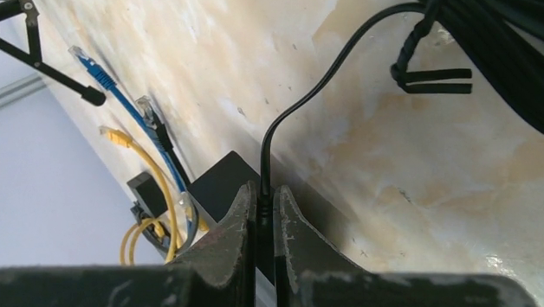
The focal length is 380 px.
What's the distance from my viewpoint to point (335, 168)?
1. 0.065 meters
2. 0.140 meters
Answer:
2
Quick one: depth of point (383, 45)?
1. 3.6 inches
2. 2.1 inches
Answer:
1
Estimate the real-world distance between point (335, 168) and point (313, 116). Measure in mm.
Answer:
22 millimeters
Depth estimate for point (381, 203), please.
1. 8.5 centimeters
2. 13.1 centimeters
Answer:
2
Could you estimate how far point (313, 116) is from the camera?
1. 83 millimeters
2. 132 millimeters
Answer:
2
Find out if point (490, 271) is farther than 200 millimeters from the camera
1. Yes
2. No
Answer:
2
